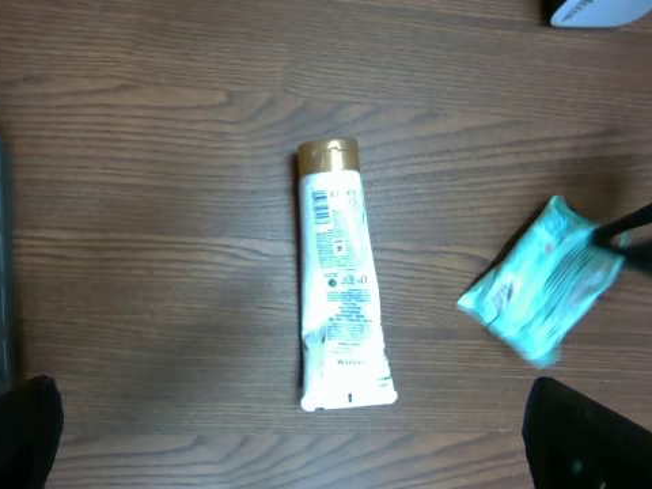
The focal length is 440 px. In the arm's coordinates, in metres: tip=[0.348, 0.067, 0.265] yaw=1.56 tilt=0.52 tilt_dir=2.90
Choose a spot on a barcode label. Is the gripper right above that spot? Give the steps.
Barcode label: at (318, 196)
Spot straight below the gripper: (240, 302)
Error right in the picture ≈ 0.054 m
Error up in the picture ≈ 0.083 m
Picture right, in the arm's axes = (cos(yaw), sin(yaw)) = (cos(1.56), sin(1.56)) = (0.011, 1.000)
Picture up, in the arm's axes = (-sin(yaw), cos(yaw)) = (-1.000, 0.011)
Move = error right × picture right + error up × picture up = 0.054 × (0.011, 1.000) + 0.083 × (-1.000, 0.011) = (-0.082, 0.055) m
New position = tip + move = (0.348, 0.067) + (-0.082, 0.055) = (0.266, 0.122) m
Length of the move = √((-0.082)² + 0.055²) = 0.099 m
Lined up (within 0.02 m)? 0.099 ≥ 0.02, so no
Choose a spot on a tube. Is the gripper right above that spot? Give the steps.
Tube: at (348, 379)
Spot straight below the gripper: (240, 302)
Error right in the picture ≈ 0.083 m
Error up in the picture ≈ -0.056 m
Picture right, in the arm's axes = (cos(yaw), sin(yaw)) = (cos(1.56), sin(1.56)) = (0.011, 1.000)
Picture up, in the arm's axes = (-sin(yaw), cos(yaw)) = (-1.000, 0.011)
Move = error right × picture right + error up × picture up = 0.083 × (0.011, 1.000) + (-0.056) × (-1.000, 0.011) = (0.057, 0.082) m
New position = tip + move = (0.348, 0.067) + (0.057, 0.082) = (0.405, 0.149) m
Length of the move = √(0.057² + 0.082²) = 0.100 m
Lined up (within 0.02 m)? 0.100 ≥ 0.02, so no
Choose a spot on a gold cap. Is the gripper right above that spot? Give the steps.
Gold cap: at (328, 155)
Spot straight below the gripper: (240, 302)
Error right in the picture ≈ 0.061 m
Error up in the picture ≈ 0.114 m
Picture right, in the arm's axes = (cos(yaw), sin(yaw)) = (cos(1.56), sin(1.56)) = (0.011, 1.000)
Picture up, in the arm's axes = (-sin(yaw), cos(yaw)) = (-1.000, 0.011)
Move = error right × picture right + error up × picture up = 0.061 × (0.011, 1.000) + 0.114 × (-1.000, 0.011) = (-0.113, 0.062) m
New position = tip + move = (0.348, 0.067) + (-0.113, 0.062) = (0.235, 0.129) m
Length of the move = √((-0.113)² + 0.062²) = 0.129 m
Lined up (within 0.02 m)? 0.129 ≥ 0.02, so no
